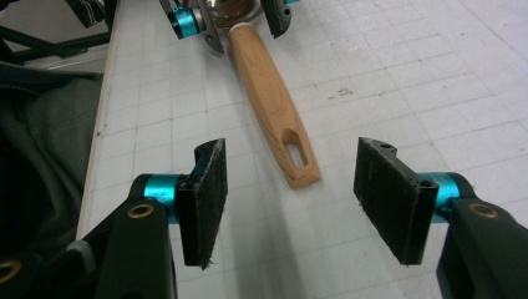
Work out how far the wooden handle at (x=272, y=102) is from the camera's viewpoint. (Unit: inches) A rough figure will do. roughly 6 in
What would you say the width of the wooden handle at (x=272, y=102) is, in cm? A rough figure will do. roughly 2 cm
